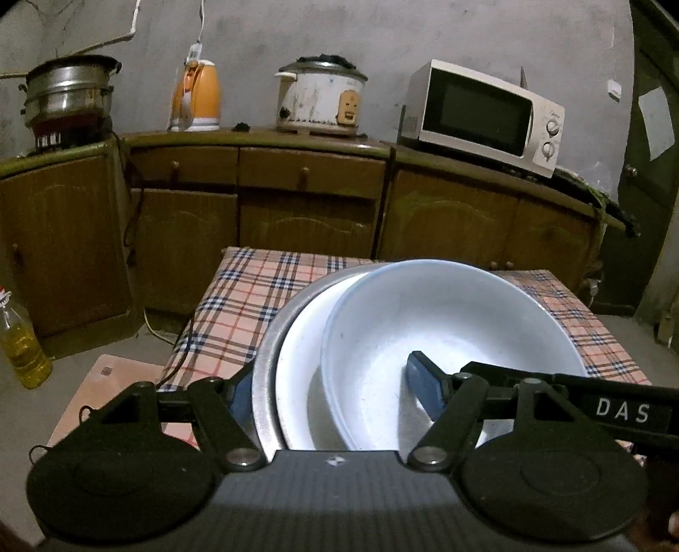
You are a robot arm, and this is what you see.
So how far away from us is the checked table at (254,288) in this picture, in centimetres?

About 53.6 centimetres.

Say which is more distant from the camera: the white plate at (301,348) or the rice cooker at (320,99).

The rice cooker.

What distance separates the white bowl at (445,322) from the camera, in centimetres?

About 16.4 centimetres.

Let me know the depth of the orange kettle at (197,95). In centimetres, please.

About 71.5 centimetres.

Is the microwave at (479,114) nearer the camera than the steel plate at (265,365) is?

No.

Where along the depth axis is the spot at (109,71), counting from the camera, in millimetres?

About 598 millimetres.

